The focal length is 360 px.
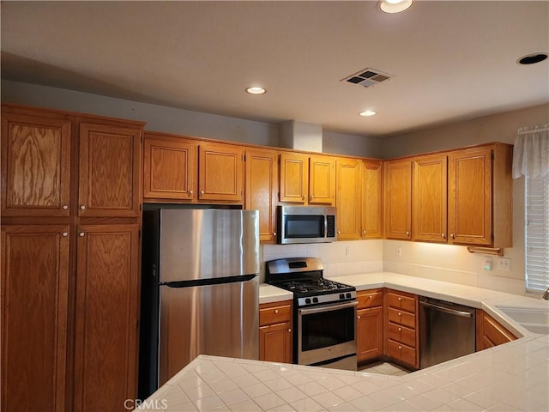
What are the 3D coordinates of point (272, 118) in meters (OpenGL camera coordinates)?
(-0.02, 0.86, -3.56)

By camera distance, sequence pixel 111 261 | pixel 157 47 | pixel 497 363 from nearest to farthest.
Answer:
pixel 497 363, pixel 157 47, pixel 111 261

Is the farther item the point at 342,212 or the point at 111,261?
the point at 342,212

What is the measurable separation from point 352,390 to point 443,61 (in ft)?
6.31

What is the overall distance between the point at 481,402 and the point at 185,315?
1.98 metres

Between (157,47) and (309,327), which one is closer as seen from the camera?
(157,47)

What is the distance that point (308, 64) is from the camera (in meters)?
2.23

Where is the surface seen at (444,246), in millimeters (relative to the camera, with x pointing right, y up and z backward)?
(1779, -426, -3754)

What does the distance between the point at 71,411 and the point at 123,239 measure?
1.12m

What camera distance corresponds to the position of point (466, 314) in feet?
9.77

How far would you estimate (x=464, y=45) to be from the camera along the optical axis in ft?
6.39

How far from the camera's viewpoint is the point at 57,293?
2246 mm

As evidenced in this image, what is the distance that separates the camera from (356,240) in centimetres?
421

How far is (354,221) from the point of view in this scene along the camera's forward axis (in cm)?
392

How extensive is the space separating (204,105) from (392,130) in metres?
2.17

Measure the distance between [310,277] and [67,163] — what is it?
254cm

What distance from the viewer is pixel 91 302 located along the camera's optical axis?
235 centimetres

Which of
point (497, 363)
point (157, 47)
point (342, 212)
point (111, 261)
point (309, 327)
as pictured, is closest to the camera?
point (497, 363)

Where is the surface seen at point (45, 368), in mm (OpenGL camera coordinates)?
(-1406, -1000, -2209)

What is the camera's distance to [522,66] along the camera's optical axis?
7.29 ft

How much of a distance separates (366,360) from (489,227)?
1.75m

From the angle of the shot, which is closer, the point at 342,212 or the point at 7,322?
the point at 7,322

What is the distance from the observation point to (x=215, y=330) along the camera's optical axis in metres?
2.72
